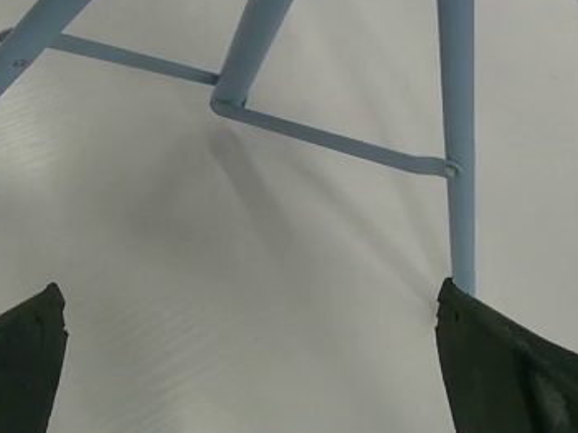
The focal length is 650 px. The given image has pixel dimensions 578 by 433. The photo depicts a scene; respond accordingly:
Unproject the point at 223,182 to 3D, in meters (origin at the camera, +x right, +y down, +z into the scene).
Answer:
(-0.040, -0.021, 0.401)

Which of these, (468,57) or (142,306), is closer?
(468,57)

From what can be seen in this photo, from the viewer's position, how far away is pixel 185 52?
421 mm

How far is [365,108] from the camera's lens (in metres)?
0.447

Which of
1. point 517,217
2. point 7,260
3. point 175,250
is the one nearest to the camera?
point 7,260

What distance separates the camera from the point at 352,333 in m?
0.394

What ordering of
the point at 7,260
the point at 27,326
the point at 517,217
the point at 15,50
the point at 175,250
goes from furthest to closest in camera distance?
the point at 517,217 → the point at 175,250 → the point at 7,260 → the point at 15,50 → the point at 27,326

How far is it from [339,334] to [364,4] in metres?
0.242

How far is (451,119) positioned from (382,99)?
0.604 feet

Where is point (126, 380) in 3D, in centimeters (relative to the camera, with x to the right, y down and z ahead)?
(-8.8, 8.9, 34.9)

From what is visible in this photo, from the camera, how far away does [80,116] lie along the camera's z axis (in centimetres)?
38.7

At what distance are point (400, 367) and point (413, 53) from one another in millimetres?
225

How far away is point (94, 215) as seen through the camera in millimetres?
371

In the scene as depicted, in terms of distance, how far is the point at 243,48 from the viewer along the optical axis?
319mm

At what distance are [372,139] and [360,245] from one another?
0.249 feet

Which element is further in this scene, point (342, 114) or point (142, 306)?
point (342, 114)

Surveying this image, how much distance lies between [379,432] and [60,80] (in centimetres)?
28.4

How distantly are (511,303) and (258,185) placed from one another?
18.5 cm

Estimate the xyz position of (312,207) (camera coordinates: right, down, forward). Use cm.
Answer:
(1.5, -0.6, 41.2)

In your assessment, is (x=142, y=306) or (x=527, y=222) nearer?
(x=142, y=306)

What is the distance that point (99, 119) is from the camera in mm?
390

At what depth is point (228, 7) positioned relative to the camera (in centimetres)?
44.1

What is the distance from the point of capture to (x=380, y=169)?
0.435m
